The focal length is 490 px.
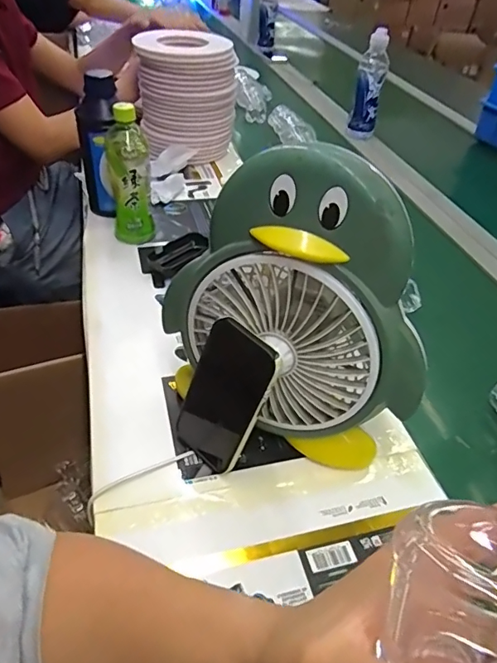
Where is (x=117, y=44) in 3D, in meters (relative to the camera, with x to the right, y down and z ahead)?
(-0.317, -0.693, 1.174)

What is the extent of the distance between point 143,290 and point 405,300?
0.387 meters

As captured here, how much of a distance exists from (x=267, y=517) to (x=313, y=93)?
1473mm

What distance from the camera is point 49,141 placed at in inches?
39.50

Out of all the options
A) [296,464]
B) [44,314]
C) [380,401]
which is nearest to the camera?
[380,401]

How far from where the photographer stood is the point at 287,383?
1.495ft

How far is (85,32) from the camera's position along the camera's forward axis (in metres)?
1.711

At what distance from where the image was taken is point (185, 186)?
3.106ft

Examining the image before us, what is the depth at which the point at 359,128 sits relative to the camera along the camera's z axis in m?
1.218

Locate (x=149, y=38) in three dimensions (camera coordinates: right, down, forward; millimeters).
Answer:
(-192, -570, 948)

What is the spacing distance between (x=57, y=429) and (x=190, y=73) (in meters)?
0.734

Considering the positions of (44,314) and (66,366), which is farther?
(44,314)

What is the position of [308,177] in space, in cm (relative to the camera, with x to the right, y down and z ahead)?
(4.6, -11.8, 37.4)

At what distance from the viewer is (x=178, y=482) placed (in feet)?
1.567

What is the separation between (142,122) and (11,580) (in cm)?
96.7

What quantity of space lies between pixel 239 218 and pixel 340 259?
93mm

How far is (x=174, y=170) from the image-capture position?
0.971 metres

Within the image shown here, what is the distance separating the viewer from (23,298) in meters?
1.228

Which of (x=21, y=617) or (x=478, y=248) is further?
(x=478, y=248)

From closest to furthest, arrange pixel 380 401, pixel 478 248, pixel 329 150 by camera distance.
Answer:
pixel 329 150
pixel 380 401
pixel 478 248

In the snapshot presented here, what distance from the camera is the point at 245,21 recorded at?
1893mm

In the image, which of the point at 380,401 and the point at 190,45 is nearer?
the point at 380,401

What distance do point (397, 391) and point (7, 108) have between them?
3.101ft
